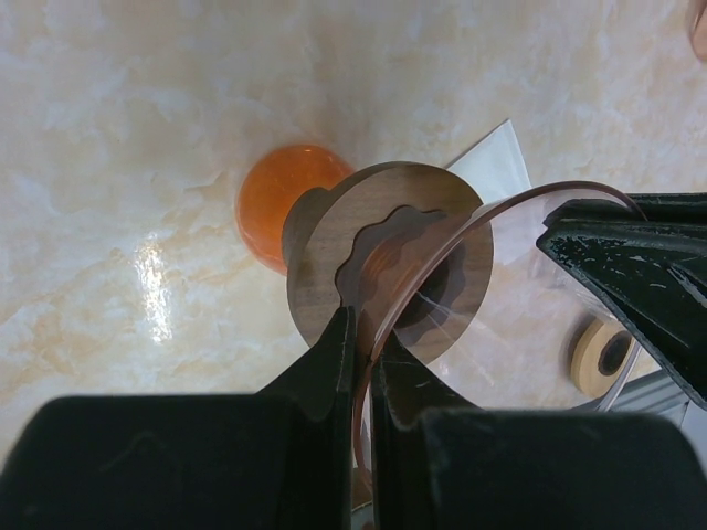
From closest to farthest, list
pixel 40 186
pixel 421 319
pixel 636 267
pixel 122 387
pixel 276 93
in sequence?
pixel 636 267, pixel 421 319, pixel 40 186, pixel 276 93, pixel 122 387

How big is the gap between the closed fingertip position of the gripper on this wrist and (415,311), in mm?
60

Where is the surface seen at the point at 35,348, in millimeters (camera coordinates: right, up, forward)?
(-198, -51, 261)

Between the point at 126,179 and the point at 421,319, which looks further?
the point at 126,179

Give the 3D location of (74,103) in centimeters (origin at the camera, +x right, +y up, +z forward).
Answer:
(-15.3, 8.7, 22.9)

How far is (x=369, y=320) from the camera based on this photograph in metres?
0.13

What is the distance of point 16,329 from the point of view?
25.3cm

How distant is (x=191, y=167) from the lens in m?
0.27

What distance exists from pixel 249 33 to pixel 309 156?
8.1 cm

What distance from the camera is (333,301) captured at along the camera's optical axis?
17.6cm

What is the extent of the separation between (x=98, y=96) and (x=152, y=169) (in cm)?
4.6

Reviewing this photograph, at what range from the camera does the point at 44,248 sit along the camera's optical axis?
0.806 feet

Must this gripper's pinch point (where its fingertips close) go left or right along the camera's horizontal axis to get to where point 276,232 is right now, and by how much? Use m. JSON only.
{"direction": "left", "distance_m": 0.057}

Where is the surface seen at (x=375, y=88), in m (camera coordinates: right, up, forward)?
(0.011, 0.123, 0.300)

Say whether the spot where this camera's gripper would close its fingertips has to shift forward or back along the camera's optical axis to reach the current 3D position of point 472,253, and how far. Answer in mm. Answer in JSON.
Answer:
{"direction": "forward", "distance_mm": 48}

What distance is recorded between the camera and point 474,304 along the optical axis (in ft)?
0.71

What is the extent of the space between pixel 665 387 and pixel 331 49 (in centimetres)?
70.2

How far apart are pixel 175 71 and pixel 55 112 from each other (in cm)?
6.6

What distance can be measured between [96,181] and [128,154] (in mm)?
24

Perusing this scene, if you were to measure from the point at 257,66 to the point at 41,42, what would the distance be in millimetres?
109

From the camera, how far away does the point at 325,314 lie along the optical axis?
0.578 feet

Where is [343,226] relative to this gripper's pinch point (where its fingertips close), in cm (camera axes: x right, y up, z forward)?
(-0.7, 3.4, 1.9)

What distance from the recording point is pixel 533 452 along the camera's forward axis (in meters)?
0.03

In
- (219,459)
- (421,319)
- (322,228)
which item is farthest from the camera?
(421,319)

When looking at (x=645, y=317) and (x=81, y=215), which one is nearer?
(x=645, y=317)

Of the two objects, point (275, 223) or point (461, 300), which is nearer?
point (461, 300)

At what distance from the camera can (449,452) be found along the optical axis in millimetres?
31
